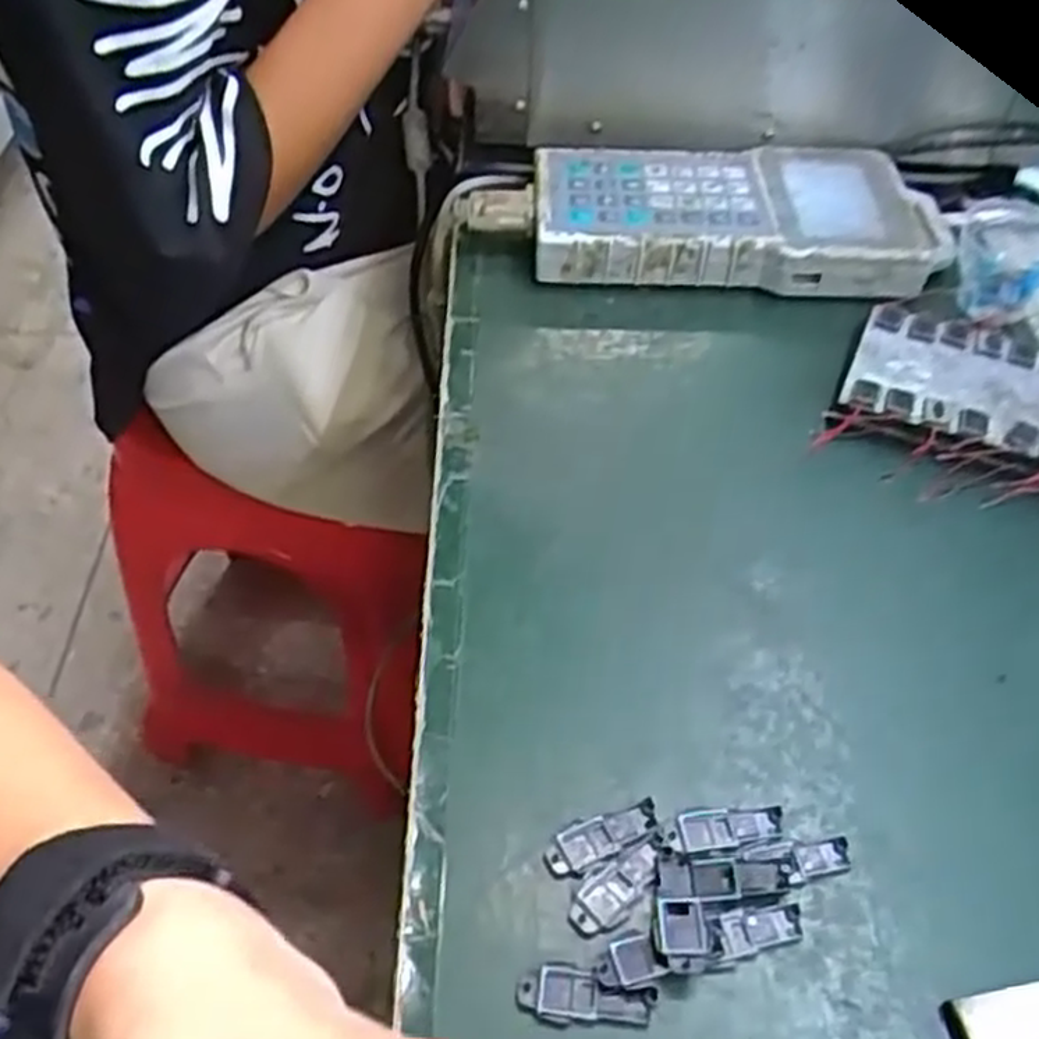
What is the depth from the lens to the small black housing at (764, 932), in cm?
31.3
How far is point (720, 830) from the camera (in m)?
0.334
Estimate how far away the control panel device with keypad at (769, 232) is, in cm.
55.8
